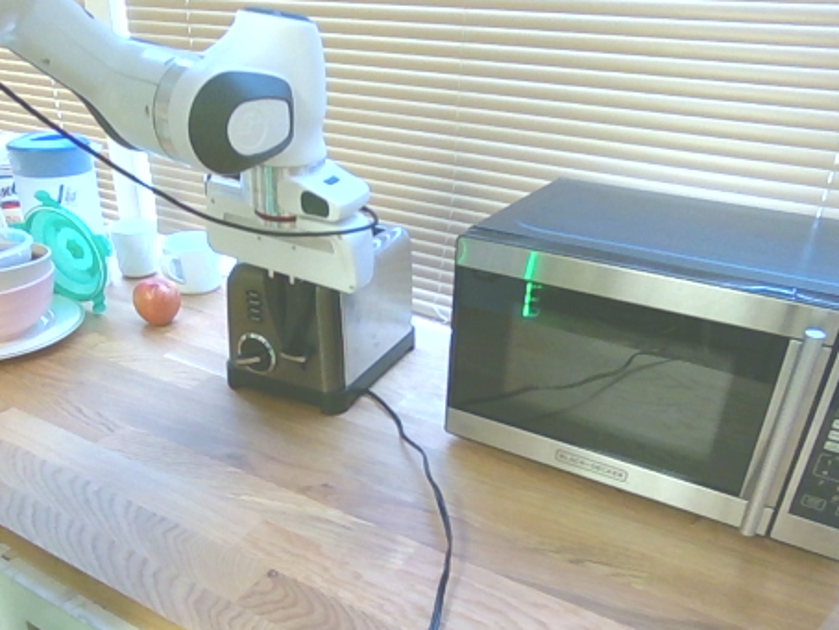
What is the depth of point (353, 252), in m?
0.72
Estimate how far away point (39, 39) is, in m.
0.57
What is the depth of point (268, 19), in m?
0.62
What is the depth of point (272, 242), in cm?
76.9
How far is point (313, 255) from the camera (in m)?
0.75
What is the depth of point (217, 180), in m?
0.78
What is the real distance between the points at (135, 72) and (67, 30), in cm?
5.9
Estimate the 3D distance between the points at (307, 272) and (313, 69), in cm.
19.6
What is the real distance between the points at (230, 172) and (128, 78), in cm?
11.7
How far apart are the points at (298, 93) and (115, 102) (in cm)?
15.9
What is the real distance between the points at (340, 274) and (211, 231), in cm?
16.7
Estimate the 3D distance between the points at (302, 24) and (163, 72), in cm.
12.8
